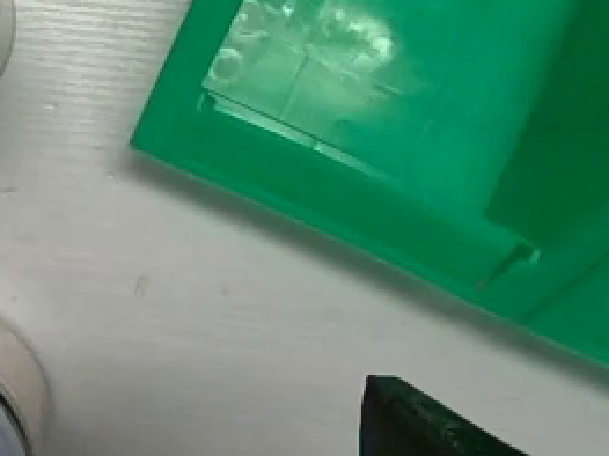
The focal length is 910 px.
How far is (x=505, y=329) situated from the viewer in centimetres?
30.1

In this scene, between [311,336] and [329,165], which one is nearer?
[329,165]

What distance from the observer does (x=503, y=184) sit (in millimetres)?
290

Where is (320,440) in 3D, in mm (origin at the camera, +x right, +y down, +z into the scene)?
(5, 67, 288)

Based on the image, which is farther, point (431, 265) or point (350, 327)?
point (350, 327)

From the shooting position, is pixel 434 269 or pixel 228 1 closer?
pixel 228 1

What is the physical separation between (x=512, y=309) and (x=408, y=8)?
0.095 m

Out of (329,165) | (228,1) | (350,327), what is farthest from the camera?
(350,327)

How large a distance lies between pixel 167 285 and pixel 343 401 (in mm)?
67

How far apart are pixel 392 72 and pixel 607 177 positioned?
7.6 cm

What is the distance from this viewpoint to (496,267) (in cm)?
25.4

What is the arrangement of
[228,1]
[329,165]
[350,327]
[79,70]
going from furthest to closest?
1. [350,327]
2. [79,70]
3. [329,165]
4. [228,1]

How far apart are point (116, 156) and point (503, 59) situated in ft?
0.398

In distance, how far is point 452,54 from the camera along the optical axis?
291mm

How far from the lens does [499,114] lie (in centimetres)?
29.5

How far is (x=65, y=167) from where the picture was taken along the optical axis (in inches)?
10.51

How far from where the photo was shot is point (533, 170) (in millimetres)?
277

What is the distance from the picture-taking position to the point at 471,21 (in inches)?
11.50

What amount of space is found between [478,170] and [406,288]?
1.65 inches

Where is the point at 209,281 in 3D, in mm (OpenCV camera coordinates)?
(-29, 16, 278)

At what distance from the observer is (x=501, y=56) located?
294mm

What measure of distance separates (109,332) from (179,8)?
0.099 m

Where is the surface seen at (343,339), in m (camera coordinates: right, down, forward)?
(0.012, 0.035, 0.289)
